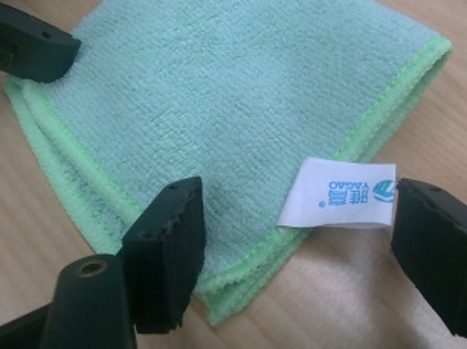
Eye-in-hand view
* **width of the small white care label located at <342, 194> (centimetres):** 2
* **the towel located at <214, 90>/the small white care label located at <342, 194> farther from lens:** towel
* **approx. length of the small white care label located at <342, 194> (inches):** 1
